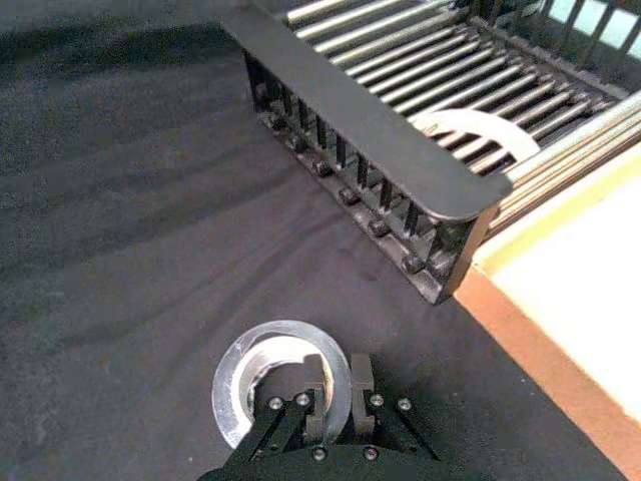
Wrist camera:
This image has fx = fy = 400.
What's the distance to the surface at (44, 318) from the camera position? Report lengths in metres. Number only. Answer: 0.232
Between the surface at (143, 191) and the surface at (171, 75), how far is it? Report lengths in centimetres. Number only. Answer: 15.2
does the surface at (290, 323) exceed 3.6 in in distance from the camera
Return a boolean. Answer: true
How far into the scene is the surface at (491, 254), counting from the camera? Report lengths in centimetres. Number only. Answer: 19.7
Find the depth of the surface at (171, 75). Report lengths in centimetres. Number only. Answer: 37.5
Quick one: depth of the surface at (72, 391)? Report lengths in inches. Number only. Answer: 8.1
